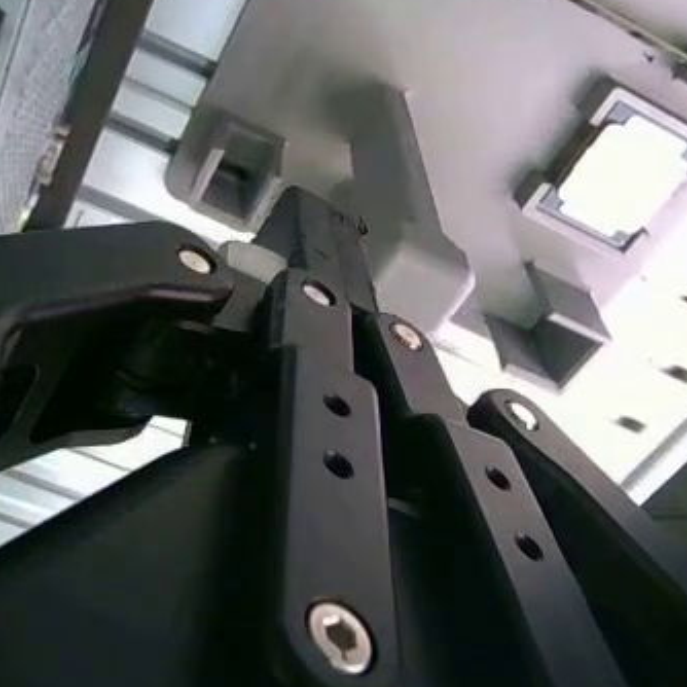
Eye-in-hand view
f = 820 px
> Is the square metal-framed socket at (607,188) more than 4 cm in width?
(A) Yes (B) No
(A)
